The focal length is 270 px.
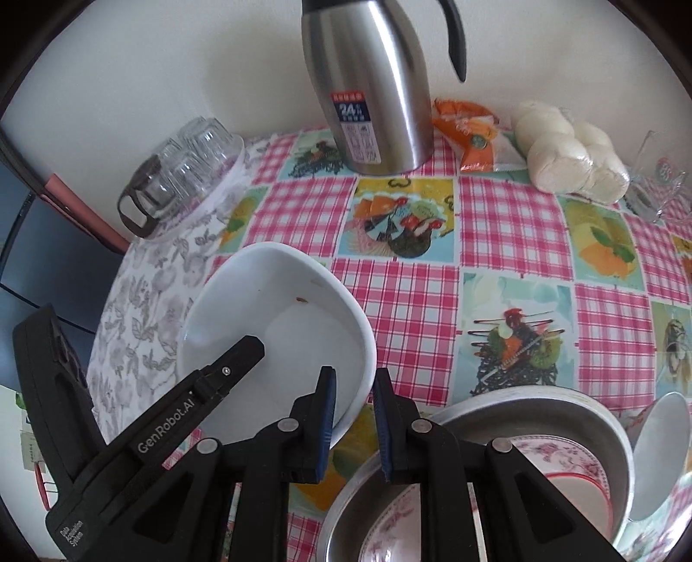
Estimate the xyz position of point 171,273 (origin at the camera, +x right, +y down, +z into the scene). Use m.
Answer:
(-0.274, -0.048, 0.338)

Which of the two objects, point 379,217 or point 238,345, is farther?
point 379,217

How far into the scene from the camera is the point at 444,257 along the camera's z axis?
23.7 centimetres

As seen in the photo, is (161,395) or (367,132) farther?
(161,395)

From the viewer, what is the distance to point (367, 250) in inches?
10.21

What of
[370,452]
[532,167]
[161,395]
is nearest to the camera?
[370,452]

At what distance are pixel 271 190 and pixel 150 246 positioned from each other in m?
0.281

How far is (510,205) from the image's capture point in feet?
0.772

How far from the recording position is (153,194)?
354 millimetres

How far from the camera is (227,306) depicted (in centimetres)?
15.8

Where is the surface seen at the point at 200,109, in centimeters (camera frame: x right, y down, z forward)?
(-31.2, -40.5, 37.0)

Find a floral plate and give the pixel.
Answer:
(567,458)

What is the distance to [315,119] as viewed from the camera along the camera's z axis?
38.2 cm

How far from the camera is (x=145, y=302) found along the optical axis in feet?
1.103

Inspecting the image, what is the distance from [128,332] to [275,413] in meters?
0.368

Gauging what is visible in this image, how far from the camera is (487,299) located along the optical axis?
21.2cm

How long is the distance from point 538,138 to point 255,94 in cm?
45.3

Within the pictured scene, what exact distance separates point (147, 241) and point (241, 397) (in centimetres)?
45.8
